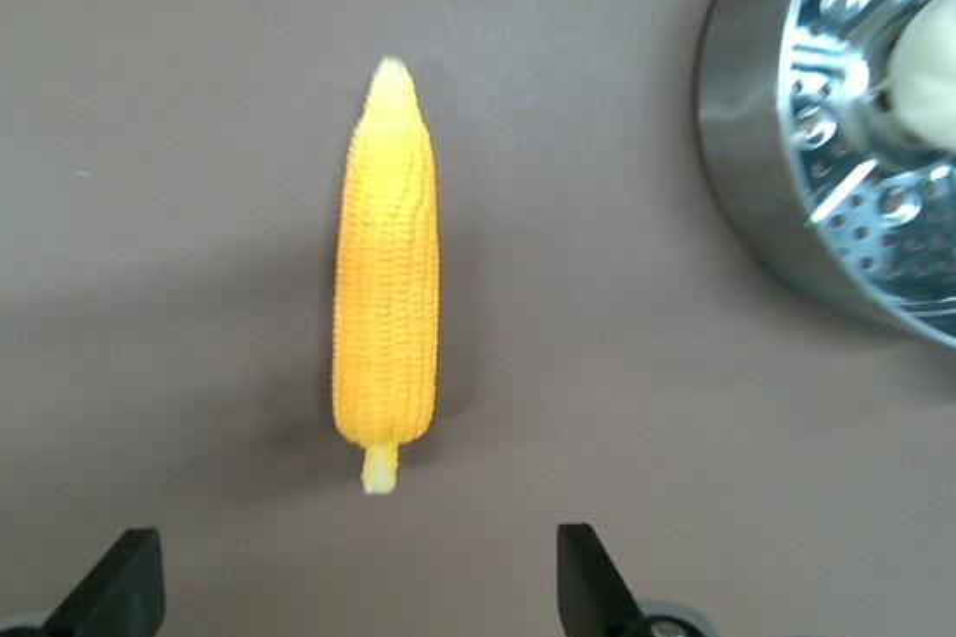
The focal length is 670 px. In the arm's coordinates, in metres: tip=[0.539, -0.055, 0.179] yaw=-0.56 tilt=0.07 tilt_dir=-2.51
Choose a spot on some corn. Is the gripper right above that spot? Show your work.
Corn: at (388, 250)
Where the gripper would land: (386, 369)
Gap right in the image ≈ 0.002 m
Gap up in the image ≈ 0.054 m
Image right, in the arm's axes = (cos(yaw), sin(yaw)) = (cos(-0.56), sin(-0.56)) = (0.847, -0.531)
Image up, in the arm's axes = (-sin(yaw), cos(yaw)) = (0.531, 0.847)
Move = gap right * image right + gap up * image up = 0.002 * (0.847, -0.531) + 0.054 * (0.531, 0.847) = (0.030, 0.045) m
New position = tip + move = (0.539, -0.055) + (0.030, 0.045) = (0.569, -0.010) m
Length of the move = sqrt(0.030^2 + 0.045^2) = 0.054 m
Lined up (within 0.02 m)? 0.054 >= 0.02, so no
